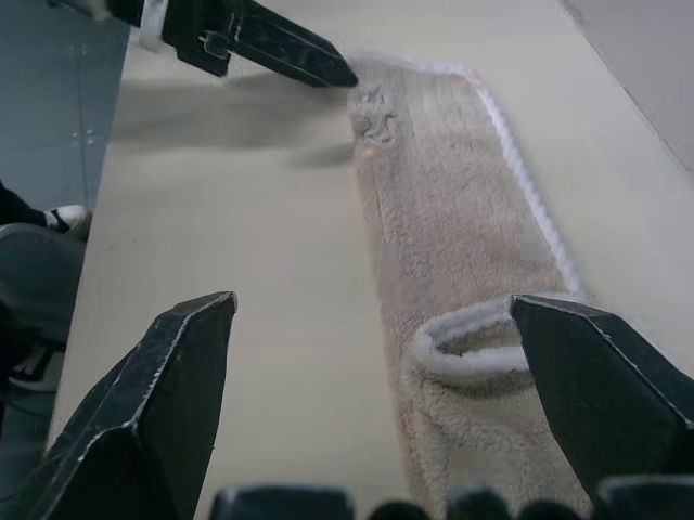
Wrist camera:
Query: Estimate the camera's range to pixel column 395, row 237. Give it in cm. Round it.
Result: 23 cm, roughly.
Query: Estimate the distance that separates pixel column 450, row 204 and pixel column 125, row 108. Give it in cm. Round it.
Result: The distance is about 23 cm.
Query: how far pixel column 594, row 459 from pixel column 368, row 77
Give it in cm. Round it.
Result: Somewhere around 28 cm.
Query: How far is pixel column 125, row 108 from where the picture was taken in cm? Round it.
Result: Roughly 29 cm.
